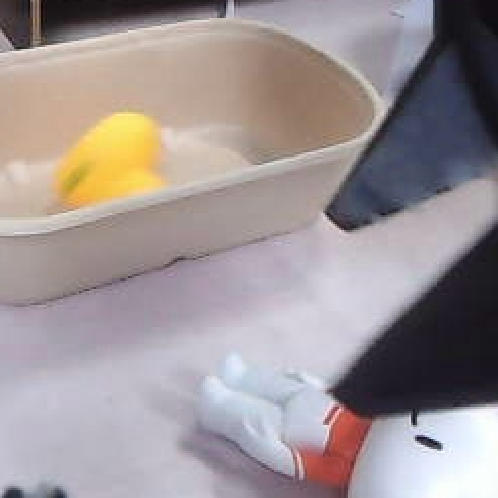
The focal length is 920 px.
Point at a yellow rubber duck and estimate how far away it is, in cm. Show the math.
Pixel: (114, 157)
Endpoints: (57, 169), (160, 145)
Size in pixels = sqrt((160 - 57)^2 + (169 - 145)^2) = 106 px
Physical size: about 4.1 cm
Distance from the camera = focal length * physical size / size in pixels = 920 * 4.1 / 106 = 35.6 cm
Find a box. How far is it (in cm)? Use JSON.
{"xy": [281, 116], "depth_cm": 40.4}
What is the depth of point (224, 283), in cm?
33.3
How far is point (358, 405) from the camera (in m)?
0.194
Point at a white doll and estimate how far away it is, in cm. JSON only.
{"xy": [433, 482], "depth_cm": 22.8}
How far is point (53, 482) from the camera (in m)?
0.261
